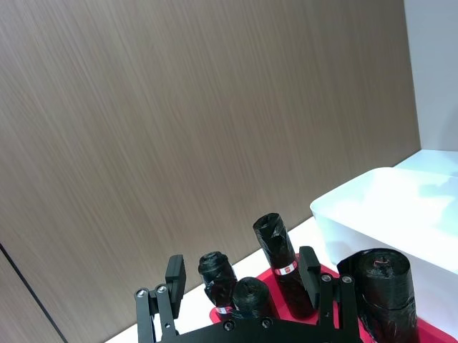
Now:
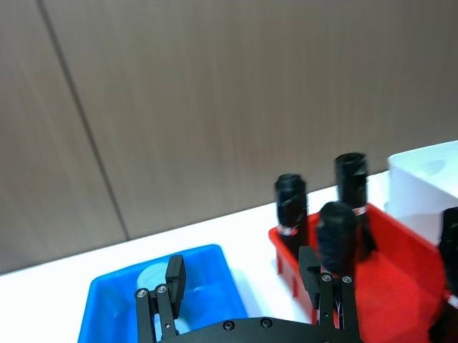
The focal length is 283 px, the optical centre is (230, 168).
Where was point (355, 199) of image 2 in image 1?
[280, 259]
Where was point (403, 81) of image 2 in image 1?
[310, 129]
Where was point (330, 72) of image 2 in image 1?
[241, 138]
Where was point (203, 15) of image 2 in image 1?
[105, 118]
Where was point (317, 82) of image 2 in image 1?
[231, 149]
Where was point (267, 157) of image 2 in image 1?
[204, 229]
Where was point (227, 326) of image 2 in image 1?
on the gripper
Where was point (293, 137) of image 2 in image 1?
[224, 203]
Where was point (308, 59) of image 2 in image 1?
[216, 132]
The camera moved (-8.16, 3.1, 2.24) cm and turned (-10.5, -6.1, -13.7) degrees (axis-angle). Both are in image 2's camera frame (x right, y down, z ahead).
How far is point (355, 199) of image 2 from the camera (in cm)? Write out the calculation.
Same point in image 1: (280, 259)
Lens distortion: small
Corrected for the turn = (280, 259) rotated by (10.5, 6.1, 13.7) degrees = (292, 218)
Parallax in x = 292 - 355 = -63 px
Pixels from centre = 292 - 230 = 62 px
Depth = (focal length * move right - pixels from centre * move ahead) / parallax = (283 * (-8.16) - 62 * 2.24) / (-63) = (-2309.28 - 138.88) / (-63) = -2448.16 / (-63) = 38.9 cm
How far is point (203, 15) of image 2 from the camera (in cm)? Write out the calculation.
Same point in image 1: (105, 118)
Lens distortion: small
Corrected for the turn = (105, 118) rotated by (10.5, 6.1, 13.7) degrees = (155, 40)
Parallax in x = 155 - 203 = -48 px
Pixels from centre = 155 - 230 = -75 px
Depth = (focal length * move right - pixels from centre * move ahead) / parallax = (283 * (-8.16) - (-75) * 2.24) / (-48) = (-2309.28 - (-168)) / (-48) = -2141.28 / (-48) = 44.6 cm
